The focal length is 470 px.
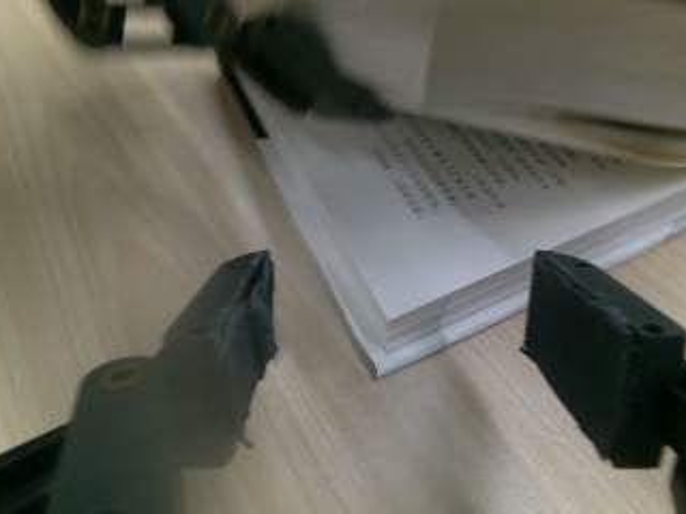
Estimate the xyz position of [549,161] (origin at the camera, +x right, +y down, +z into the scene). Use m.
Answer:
(0.078, -0.036, 0.172)

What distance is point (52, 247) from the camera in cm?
15.2

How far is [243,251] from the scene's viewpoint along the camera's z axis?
15.3cm

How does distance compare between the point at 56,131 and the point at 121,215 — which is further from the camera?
the point at 56,131

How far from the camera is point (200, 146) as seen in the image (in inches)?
7.01

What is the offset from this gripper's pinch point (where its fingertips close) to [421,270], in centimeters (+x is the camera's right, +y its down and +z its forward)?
(1.2, -0.2, 3.5)

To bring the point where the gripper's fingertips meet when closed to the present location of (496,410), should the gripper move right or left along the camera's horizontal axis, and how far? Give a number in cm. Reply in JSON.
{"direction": "right", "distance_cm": 2.9}

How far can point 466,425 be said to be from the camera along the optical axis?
0.124m

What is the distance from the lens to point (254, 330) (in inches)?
3.19

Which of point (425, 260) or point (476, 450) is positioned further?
point (425, 260)

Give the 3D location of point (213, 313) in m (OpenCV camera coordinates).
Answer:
(-0.020, 0.009, 0.074)

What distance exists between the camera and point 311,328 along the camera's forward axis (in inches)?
5.45

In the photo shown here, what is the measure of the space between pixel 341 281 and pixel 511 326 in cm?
5.4

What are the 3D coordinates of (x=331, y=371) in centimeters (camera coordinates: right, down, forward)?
(-0.3, 3.2, 13.2)

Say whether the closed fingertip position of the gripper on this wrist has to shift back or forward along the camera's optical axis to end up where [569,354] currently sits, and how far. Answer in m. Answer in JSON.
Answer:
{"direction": "back", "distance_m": 0.031}

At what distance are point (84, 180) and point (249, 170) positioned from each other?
58 mm

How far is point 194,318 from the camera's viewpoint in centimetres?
7.3

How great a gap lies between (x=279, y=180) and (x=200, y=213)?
3.0cm

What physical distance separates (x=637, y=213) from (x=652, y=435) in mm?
117

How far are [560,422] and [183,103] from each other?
0.582 feet

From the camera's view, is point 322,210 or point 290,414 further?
point 322,210

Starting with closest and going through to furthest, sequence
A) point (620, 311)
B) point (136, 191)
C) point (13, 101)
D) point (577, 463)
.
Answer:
point (620, 311)
point (577, 463)
point (136, 191)
point (13, 101)

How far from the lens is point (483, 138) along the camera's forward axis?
0.180 meters

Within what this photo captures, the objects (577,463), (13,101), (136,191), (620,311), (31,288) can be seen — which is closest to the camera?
(620,311)

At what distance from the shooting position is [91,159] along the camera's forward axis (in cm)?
17.4

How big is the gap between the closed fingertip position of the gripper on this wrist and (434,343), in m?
0.034

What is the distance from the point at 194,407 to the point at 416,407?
7.4 cm
